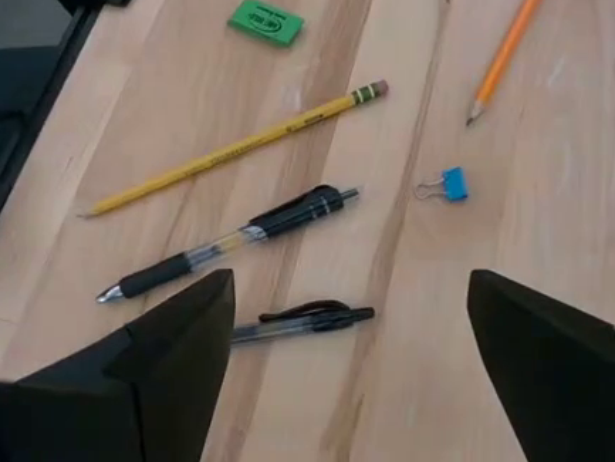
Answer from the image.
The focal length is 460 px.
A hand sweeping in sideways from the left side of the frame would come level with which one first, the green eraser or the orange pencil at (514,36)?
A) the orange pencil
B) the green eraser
B) the green eraser
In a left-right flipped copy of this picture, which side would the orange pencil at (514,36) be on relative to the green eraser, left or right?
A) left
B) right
A) left
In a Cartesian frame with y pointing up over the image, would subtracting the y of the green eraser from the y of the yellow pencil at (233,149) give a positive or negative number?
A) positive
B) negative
B) negative
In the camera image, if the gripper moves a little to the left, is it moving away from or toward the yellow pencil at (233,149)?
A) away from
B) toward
B) toward
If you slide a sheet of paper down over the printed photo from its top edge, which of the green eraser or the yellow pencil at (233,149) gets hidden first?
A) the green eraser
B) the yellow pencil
A) the green eraser
